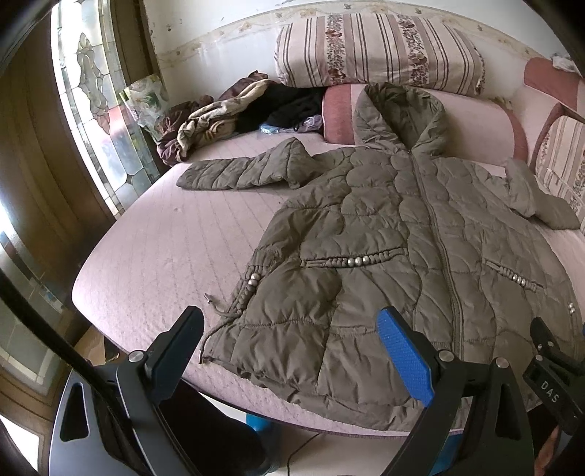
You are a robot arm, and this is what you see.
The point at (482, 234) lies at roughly 26.0 centimeters from the camera.
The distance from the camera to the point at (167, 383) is 6.5 centimeters.
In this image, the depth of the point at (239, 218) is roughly 41.8 centimeters.
